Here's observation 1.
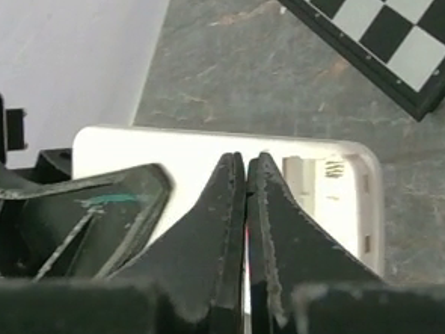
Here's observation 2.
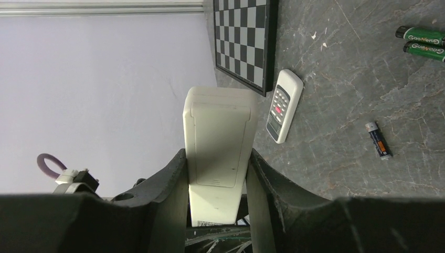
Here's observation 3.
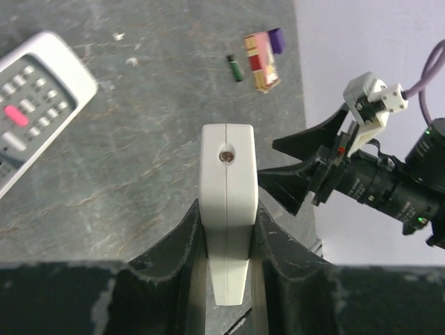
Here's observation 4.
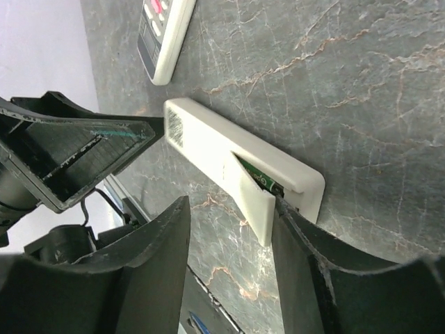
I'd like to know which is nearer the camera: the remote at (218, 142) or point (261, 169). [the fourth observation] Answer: Point (261, 169).
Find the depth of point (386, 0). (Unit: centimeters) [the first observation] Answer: Roughly 46.8 centimetres.
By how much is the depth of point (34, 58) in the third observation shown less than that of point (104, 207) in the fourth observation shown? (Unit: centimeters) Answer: 45.4 centimetres.
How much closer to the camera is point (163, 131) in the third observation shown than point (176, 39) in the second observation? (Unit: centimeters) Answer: 51.6 centimetres.
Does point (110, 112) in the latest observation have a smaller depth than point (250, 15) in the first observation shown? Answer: Yes.
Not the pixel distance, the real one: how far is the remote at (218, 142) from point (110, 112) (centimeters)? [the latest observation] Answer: Roughly 39.2 centimetres.
